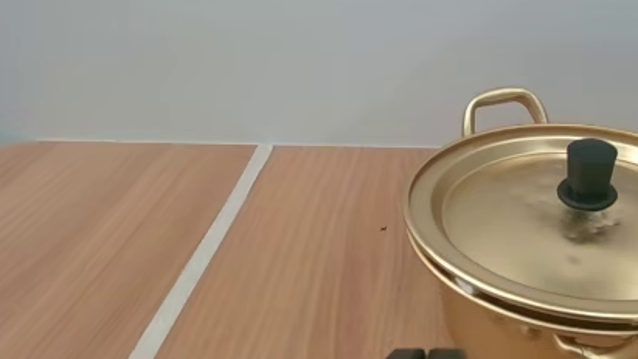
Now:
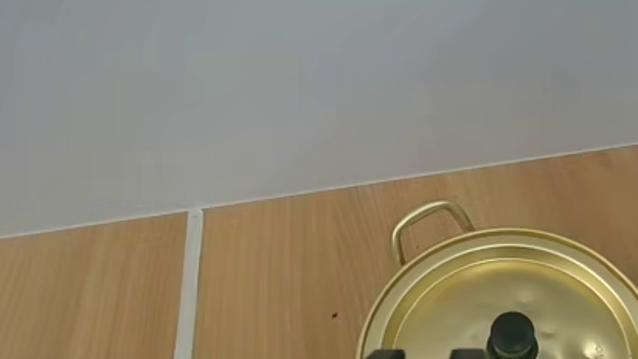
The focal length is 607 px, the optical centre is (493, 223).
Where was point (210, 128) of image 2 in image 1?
[306, 42]
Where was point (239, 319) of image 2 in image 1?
[282, 220]
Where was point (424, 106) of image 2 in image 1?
[512, 57]
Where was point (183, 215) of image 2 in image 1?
[253, 147]
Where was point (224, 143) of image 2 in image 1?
[314, 65]
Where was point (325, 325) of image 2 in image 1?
[370, 236]
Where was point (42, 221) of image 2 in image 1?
[121, 128]
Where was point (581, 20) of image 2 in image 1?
out of view
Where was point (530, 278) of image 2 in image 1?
hidden
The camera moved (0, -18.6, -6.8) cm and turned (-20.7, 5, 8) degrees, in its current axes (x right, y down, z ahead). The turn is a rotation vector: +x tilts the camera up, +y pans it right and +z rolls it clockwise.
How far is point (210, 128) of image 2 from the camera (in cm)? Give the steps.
Match in image 1: (306, 42)
Lens distortion: small
Corrected for the turn = (306, 42) rotated by (20.7, -5, -8) degrees = (155, -210)
Disparity in y = -210 − 128 = -338 px
Pixels from centre = -210 − 223 = -433 px
Depth = (focal length × move down − pixels from centre × move ahead) / disparity = (607 × (-18.6) − (-433) × (-6.8)) / (-338) = (-11290.2 − 2944.4) / (-338) = -14234.6 / (-338) = 42.1 cm
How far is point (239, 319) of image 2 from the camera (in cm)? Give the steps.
Match in image 1: (282, 220)
Lens distortion: small
Corrected for the turn = (282, 220) rotated by (20.7, -5, -8) degrees = (190, 24)
Disparity in y = 24 − 319 = -295 px
Pixels from centre = 24 − 223 = -199 px
Depth = (focal length × move down − pixels from centre × move ahead) / disparity = (607 × (-18.6) − (-199) × (-6.8)) / (-295) = (-11290.2 − 1353.2) / (-295) = -12643.4 / (-295) = 42.9 cm
